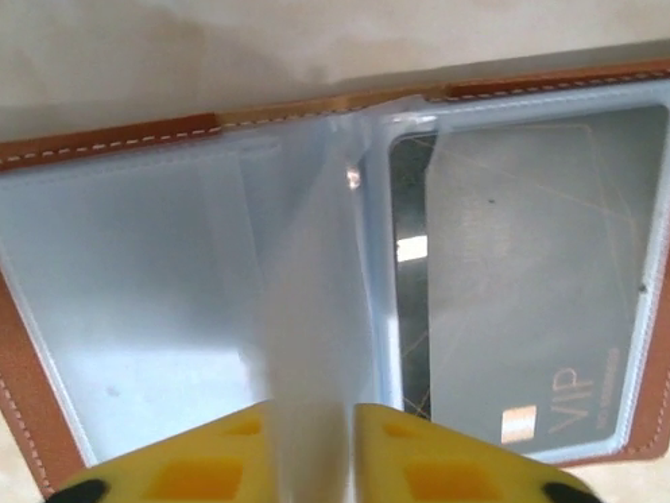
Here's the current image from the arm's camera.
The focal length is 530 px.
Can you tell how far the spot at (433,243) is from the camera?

10.3 centimetres.

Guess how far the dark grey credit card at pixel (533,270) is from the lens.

10.8 centimetres.

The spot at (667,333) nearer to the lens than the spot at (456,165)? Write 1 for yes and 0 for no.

0

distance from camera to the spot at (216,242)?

10.4 centimetres.

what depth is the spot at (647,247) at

11.1 centimetres.

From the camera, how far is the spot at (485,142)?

9.5 centimetres.

